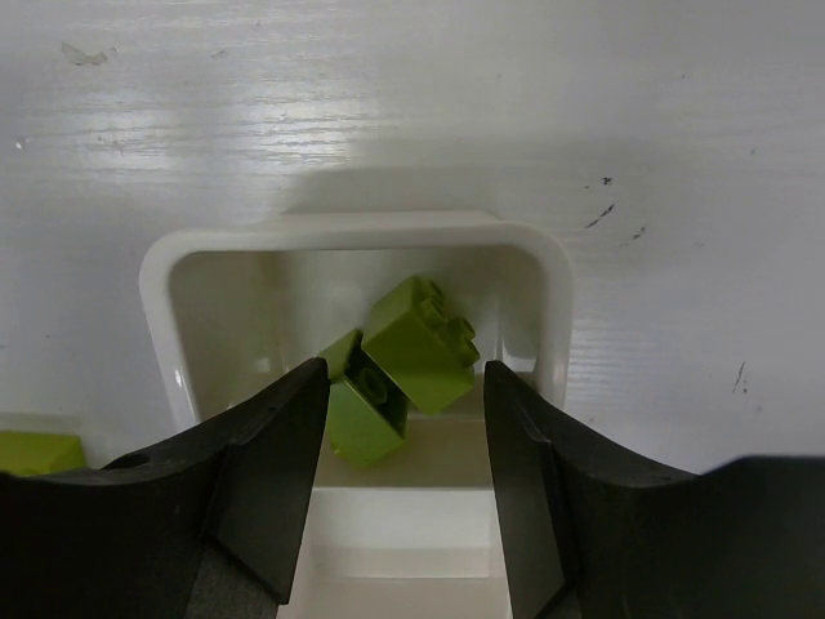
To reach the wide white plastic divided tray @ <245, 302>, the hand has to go left.
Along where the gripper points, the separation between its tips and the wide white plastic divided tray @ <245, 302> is 2.2 cm.
